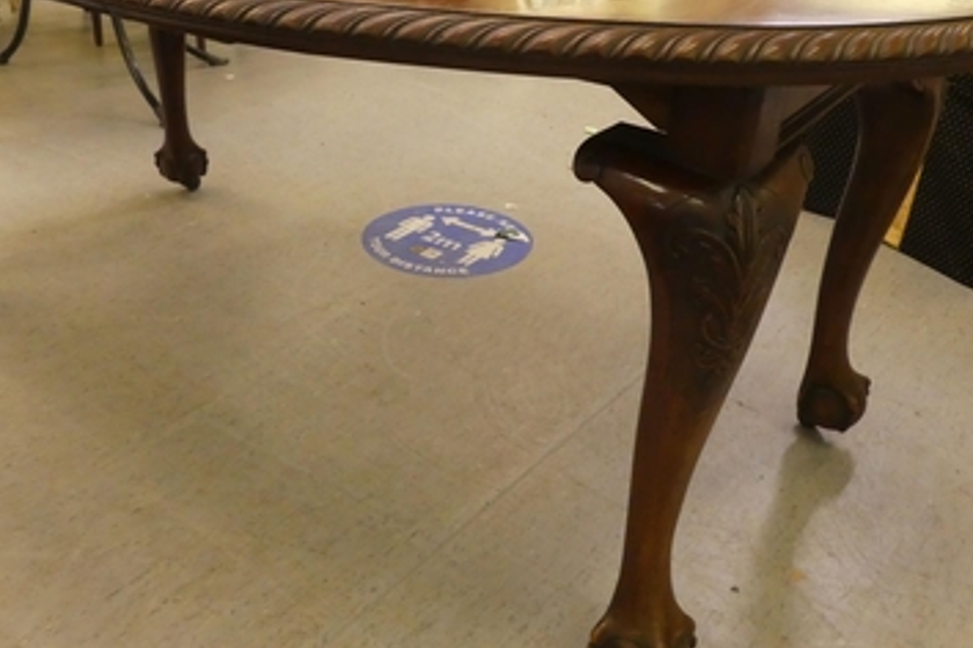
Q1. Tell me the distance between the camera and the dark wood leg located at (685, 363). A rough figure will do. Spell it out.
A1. one hundred thirteen centimetres

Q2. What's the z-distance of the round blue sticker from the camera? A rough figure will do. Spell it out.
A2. two hundred one centimetres

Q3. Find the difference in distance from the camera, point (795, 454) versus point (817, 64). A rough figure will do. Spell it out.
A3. fifty-five centimetres

